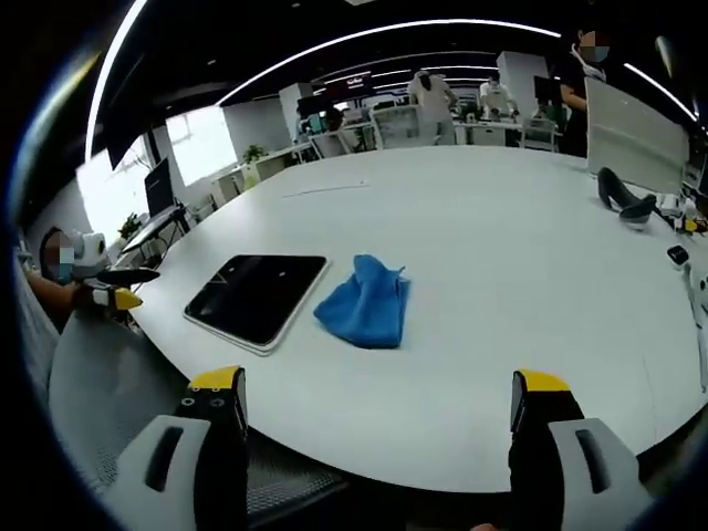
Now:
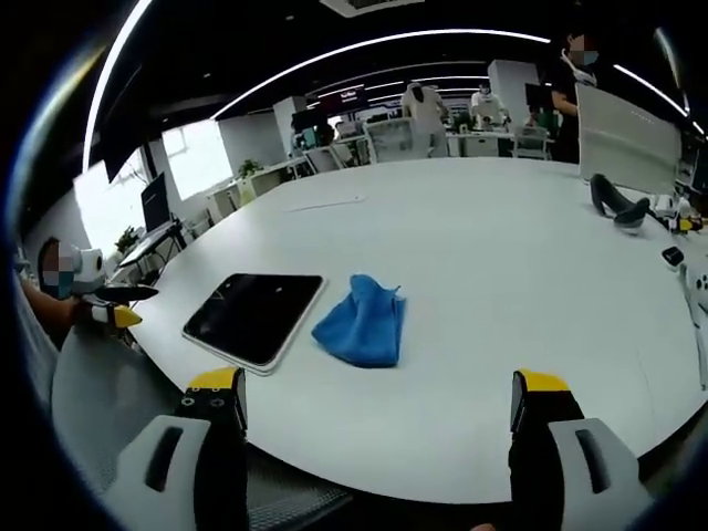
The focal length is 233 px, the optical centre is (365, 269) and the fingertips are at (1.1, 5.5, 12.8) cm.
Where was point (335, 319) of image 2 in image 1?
[338, 299]
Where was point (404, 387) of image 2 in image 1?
[406, 371]
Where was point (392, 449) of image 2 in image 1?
[392, 434]
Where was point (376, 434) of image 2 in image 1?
[377, 417]
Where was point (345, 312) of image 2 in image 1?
[348, 292]
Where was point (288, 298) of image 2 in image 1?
[291, 281]
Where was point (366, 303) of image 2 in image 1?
[370, 284]
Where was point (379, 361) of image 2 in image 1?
[382, 342]
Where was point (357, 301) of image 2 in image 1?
[361, 282]
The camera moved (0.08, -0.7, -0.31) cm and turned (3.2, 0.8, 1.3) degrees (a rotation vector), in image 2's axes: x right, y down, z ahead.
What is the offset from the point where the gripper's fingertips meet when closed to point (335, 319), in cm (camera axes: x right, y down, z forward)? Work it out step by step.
Match in image 1: (338, 299)
Lens distortion: small
Without the rotation = (338, 299) rotated by (-3.2, -0.8, -1.3) degrees = (335, 313)
Shift in y = 313 - 319 = -6 px, too small to triangulate
Depth by eye: about 24.6 cm
Right of the camera = (x - centre x) * depth / focal length = (335 - 365) * 24.6 / 233 = -3.2 cm
Down from the camera = (y - centre y) * depth / focal length = (319 - 269) * 24.6 / 233 = 5.3 cm
Offset = (right, down, depth) - fingertips = (-3.2, 5.3, 24.6) - (1.1, 5.5, 12.8) = (-4.3, -0.2, 11.8) cm
Between the fingers? no
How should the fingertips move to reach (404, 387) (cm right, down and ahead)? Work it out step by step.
Match in image 1: (406, 371)
Lens distortion: small
Without the rotation = (406, 371) rotated by (-3.2, -0.8, -1.3) degrees = (406, 386)
Shift in x = 406 - 404 = 2 px, too small to triangulate
Depth by eye: about 17.7 cm
Right of the camera: about 3.3 cm
Down from the camera: about 10.0 cm
Offset = (right, down, depth) - fingertips = (3.3, 10.0, 17.7) - (1.1, 5.5, 12.8) = (2.2, 4.5, 4.9) cm
Between the fingers? no
